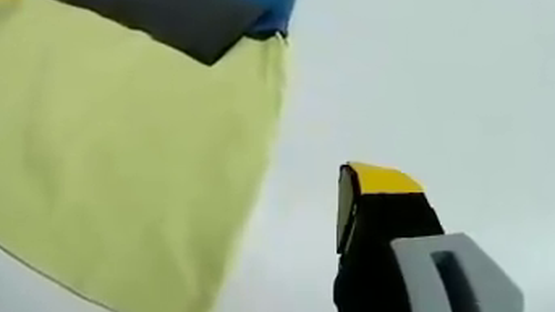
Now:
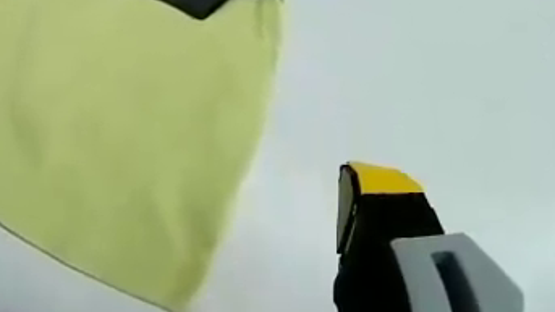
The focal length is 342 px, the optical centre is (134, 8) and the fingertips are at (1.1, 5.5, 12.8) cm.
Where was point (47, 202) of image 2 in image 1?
[61, 237]
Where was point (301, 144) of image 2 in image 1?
[305, 178]
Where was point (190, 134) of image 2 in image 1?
[198, 175]
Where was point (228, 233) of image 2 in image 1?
[235, 267]
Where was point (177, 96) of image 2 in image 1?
[186, 139]
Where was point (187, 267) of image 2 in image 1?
[196, 298]
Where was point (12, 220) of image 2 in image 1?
[27, 253]
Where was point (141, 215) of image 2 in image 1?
[152, 249]
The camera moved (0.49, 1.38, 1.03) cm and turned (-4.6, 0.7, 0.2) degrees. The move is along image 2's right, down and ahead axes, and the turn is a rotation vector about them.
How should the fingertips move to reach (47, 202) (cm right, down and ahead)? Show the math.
Same point in image 1: (61, 237)
Lens distortion: too large to triangulate
Depth by eye ≈ 16.8 cm
Right of the camera ≈ -5.0 cm
Down from the camera ≈ 11.1 cm
From the fingertips = (right, down, depth) - fingertips = (-5.0, 11.1, 16.8) - (1.1, 5.5, 12.8) = (-6.1, 5.6, 4.0) cm
If I closed now, would that point be between the fingertips? no
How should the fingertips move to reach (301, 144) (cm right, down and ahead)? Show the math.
Same point in image 1: (305, 178)
Lens distortion: too large to triangulate
Depth by eye ≈ 17.6 cm
Right of the camera ≈ 10.0 cm
Down from the camera ≈ 8.2 cm
From the fingertips = (right, down, depth) - fingertips = (10.0, 8.2, 17.6) - (1.1, 5.5, 12.8) = (8.9, 2.7, 4.8) cm
If I closed now, would that point be between the fingertips? no
